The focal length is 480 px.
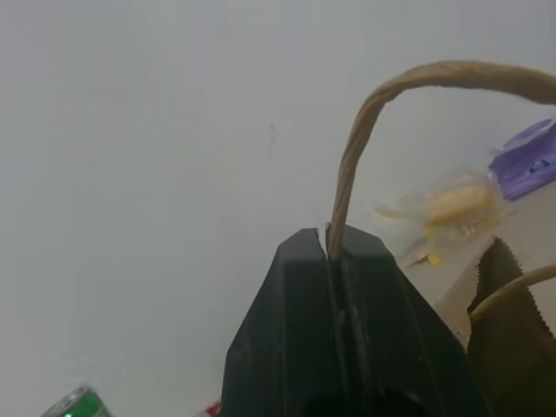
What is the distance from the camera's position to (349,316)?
0.221 feet

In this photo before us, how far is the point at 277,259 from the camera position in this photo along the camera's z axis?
0.256 ft

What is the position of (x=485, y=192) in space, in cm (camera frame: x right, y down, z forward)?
(25.9, -2.1, 59.9)

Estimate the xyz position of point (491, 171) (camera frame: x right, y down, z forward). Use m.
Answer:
(0.294, -0.051, 0.661)

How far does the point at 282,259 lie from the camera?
0.253 feet

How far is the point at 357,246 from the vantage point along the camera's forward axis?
0.256ft

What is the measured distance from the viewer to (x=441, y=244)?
23.95 inches

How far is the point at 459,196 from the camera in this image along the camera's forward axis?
1.964 feet

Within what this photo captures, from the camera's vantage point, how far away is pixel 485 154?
0.760 m

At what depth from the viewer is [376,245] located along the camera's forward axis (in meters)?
0.079

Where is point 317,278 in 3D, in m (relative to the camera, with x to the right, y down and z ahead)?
(0.006, 0.011, 0.073)

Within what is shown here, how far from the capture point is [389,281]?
0.232ft
